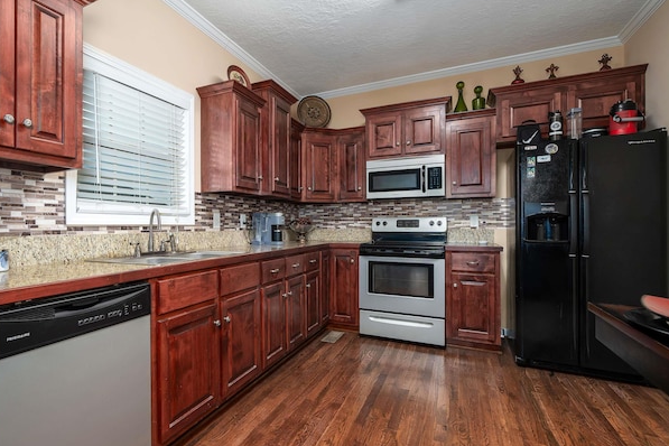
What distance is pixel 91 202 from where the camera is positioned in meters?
1.80

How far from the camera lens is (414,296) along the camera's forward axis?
3.00 meters

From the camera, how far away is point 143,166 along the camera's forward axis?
7.06 ft

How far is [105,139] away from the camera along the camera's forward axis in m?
1.90

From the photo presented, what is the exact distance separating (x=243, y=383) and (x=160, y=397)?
66 cm

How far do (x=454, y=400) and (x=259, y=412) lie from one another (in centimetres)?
123

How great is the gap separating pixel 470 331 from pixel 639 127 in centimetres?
213

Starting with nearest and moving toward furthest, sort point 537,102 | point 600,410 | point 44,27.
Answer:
1. point 44,27
2. point 600,410
3. point 537,102

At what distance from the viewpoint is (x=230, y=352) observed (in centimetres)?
190

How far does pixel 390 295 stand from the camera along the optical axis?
307 cm

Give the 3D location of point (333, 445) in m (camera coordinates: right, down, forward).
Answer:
(-0.01, 1.14, 1.62)

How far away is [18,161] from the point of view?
135 centimetres

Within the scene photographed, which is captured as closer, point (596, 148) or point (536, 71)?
point (596, 148)

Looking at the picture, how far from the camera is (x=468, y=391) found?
2.17 meters

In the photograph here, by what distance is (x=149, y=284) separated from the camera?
4.62 ft

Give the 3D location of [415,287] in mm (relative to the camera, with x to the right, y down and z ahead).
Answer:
(758, 607, 3006)

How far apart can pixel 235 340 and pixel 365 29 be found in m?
2.65

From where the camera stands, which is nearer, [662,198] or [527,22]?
[662,198]

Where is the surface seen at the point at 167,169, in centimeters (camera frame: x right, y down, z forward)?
(-125, -40, 233)

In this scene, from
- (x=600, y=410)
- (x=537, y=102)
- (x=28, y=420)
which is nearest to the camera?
(x=28, y=420)

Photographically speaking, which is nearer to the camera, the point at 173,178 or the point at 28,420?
the point at 28,420

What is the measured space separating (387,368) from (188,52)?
2.93m

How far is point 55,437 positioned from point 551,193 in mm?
3127
